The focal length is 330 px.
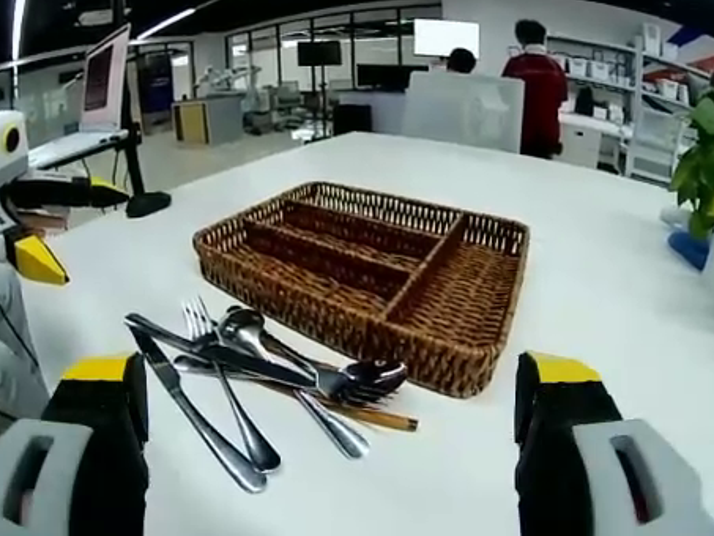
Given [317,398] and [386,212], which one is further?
[386,212]

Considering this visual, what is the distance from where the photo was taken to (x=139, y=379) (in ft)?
0.282

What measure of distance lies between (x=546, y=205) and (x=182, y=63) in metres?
6.361

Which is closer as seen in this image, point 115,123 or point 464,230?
point 464,230

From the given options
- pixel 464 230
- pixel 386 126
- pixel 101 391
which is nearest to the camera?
pixel 101 391

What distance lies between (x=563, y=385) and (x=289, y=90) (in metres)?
5.630

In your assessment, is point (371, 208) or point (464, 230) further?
point (371, 208)

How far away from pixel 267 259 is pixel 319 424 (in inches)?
9.54

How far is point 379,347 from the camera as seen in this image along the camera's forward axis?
26.5cm

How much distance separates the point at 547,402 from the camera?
76 mm

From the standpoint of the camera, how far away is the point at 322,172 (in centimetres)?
76.0

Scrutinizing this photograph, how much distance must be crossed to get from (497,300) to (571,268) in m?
0.162

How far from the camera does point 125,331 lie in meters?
0.287

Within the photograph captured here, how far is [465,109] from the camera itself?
1.041m

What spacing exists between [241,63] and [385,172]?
5.785 metres

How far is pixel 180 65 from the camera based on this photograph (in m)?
4.586

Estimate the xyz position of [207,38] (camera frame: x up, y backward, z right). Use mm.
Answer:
(4143, -4602, -2700)

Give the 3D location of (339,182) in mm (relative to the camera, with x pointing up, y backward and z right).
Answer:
(182, -694, -36)

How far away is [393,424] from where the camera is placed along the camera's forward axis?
22.9cm

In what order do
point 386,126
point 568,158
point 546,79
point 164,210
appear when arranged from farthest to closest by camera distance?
1. point 386,126
2. point 568,158
3. point 546,79
4. point 164,210

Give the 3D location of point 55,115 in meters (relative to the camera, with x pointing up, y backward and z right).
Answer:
(2.270, -3.330, -4.877)

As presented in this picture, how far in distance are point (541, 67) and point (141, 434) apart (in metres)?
2.253

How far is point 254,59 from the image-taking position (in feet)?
15.946
